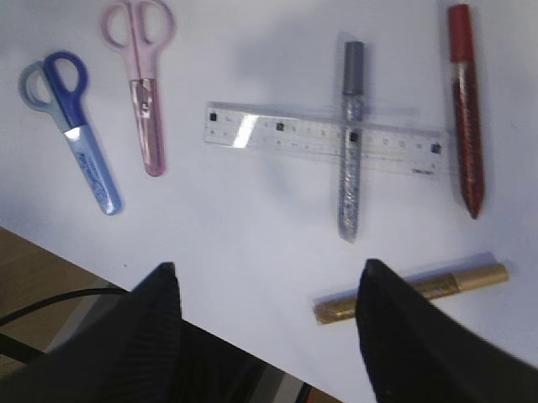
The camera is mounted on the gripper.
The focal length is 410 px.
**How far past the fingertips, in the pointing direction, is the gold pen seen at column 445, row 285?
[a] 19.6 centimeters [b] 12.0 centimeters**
b

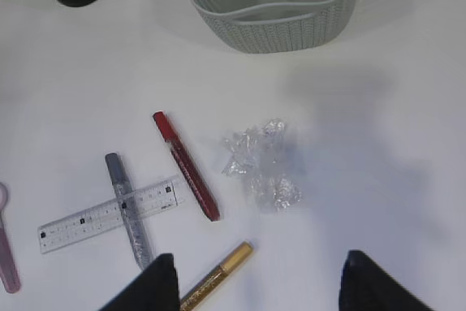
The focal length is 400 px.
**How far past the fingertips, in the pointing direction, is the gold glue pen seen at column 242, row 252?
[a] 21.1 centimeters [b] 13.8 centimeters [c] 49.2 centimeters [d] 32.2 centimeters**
a

